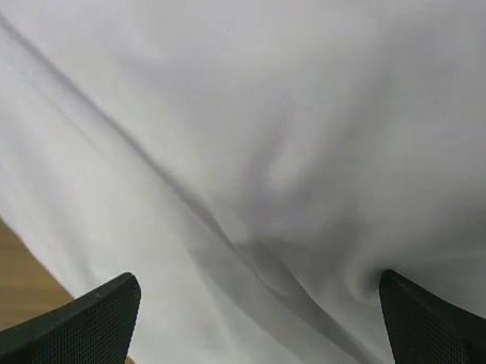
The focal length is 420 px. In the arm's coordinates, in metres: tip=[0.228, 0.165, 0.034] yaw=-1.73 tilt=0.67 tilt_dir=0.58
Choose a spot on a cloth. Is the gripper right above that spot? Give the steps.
Cloth: at (282, 149)
Where the gripper would land: (283, 258)
Error right in the image ≈ 0.000 m
Error up in the image ≈ 0.044 m
Image right, in the arm's axes = (cos(yaw), sin(yaw)) = (cos(-1.73), sin(-1.73)) = (-0.159, -0.987)
Image up, in the arm's axes = (-sin(yaw), cos(yaw)) = (0.987, -0.159)
Move = error right × image right + error up × image up = 0.000 × (-0.159, -0.987) + 0.044 × (0.987, -0.159) = (0.043, -0.007) m
New position = tip + move = (0.228, 0.165) + (0.043, -0.007) = (0.271, 0.158) m
Distance to move = √(0.043² + (-0.007)²) = 0.044 m
Lined up (within 0.02 m)? 0.044 ≥ 0.02, so no
